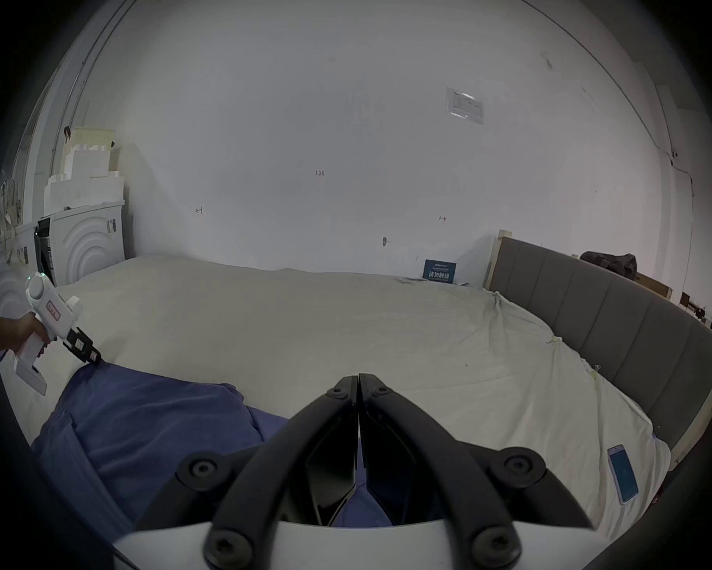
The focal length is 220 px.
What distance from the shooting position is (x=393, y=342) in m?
0.529

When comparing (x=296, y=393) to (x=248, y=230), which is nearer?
(x=296, y=393)

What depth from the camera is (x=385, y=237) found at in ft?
3.353

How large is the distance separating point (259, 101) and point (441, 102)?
0.895 meters

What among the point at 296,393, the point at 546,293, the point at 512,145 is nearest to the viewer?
the point at 296,393

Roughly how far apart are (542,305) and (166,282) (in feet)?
4.680

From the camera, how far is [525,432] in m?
0.263

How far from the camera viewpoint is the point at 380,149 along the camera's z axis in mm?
883

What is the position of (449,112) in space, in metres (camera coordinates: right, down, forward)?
(0.457, -0.851, 0.810)

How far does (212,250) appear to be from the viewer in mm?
1009

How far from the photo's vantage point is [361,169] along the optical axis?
0.913 m

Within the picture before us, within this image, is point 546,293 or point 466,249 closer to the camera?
point 546,293

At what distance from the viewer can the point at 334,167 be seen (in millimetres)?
907

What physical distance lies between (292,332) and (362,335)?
17.2 cm

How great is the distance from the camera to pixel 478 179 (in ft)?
3.044

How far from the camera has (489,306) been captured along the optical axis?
2.503ft

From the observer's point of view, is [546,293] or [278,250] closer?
[546,293]

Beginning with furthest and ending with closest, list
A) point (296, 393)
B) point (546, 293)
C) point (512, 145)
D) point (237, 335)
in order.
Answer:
point (512, 145) → point (546, 293) → point (237, 335) → point (296, 393)

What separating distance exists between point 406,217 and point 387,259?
0.220 metres

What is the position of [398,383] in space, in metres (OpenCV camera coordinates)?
(0.082, 0.193, 0.400)

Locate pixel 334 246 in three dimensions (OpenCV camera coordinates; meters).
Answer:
(-0.103, -0.182, 1.028)

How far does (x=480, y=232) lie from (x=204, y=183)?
4.790 feet

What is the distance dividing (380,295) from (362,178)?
0.537m
